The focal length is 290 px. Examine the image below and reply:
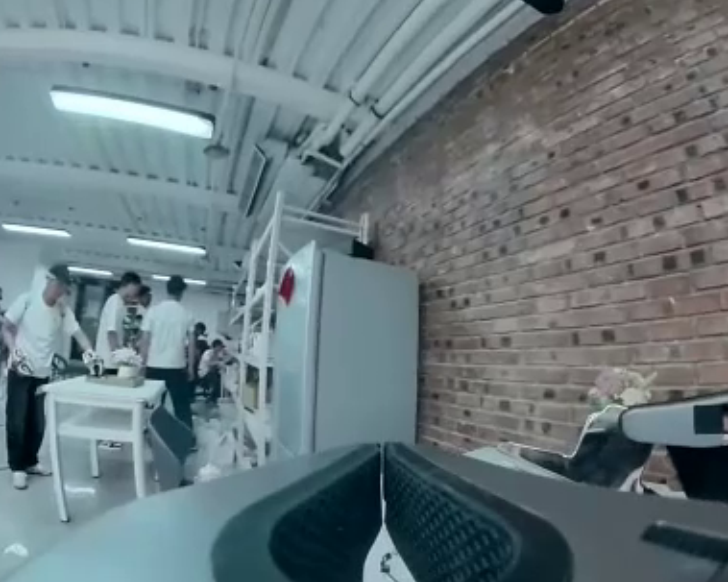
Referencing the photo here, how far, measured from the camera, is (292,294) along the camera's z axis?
1.28 metres

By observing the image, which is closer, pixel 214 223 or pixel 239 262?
pixel 214 223

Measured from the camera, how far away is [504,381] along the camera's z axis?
0.99 meters

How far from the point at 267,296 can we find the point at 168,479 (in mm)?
1011

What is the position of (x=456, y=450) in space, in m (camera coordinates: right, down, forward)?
(0.397, 0.696, 1.119)

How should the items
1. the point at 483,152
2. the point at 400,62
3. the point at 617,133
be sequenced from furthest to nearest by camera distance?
1. the point at 400,62
2. the point at 483,152
3. the point at 617,133

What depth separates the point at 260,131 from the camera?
98.70 inches

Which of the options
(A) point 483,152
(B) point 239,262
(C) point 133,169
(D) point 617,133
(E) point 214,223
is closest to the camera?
(D) point 617,133

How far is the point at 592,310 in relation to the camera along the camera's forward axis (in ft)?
2.44

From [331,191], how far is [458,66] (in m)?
1.71

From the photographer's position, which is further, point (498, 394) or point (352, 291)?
point (352, 291)

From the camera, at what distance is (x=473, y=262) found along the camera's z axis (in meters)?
1.22

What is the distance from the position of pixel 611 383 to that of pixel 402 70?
196.0 centimetres

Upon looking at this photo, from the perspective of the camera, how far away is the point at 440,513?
0.07 meters

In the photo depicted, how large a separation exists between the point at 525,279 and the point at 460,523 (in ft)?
3.56

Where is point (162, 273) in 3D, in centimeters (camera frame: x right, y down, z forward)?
(-322.2, -29.3, 414.0)

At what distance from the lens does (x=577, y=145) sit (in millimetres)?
828

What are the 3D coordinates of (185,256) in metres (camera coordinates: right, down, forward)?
(-2.810, -0.556, 4.179)

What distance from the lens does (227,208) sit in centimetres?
359.6

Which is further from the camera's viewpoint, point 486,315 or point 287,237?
point 287,237

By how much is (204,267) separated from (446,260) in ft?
13.63

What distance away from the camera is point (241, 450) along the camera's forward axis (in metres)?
2.30

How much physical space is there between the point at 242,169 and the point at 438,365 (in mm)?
3095
